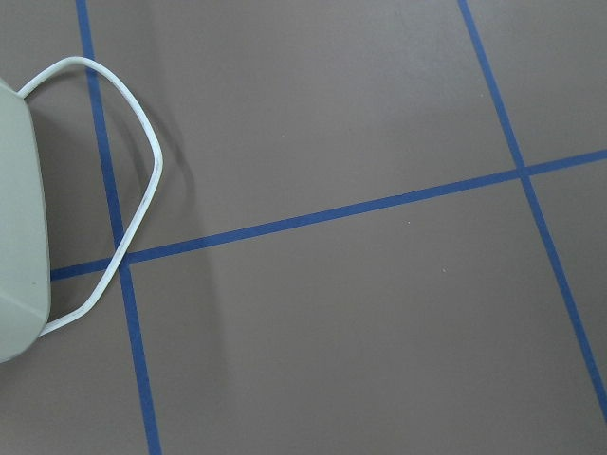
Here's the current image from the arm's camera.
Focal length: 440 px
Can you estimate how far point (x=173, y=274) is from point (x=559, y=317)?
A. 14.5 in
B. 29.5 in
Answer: A
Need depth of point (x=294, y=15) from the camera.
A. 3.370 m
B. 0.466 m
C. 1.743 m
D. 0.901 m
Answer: B
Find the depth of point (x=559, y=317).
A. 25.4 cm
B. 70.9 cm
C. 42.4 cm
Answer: C
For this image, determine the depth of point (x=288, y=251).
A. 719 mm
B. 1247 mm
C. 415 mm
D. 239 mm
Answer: C
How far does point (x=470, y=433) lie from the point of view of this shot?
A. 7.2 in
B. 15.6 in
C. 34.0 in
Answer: B
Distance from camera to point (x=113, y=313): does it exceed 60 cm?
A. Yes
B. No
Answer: B
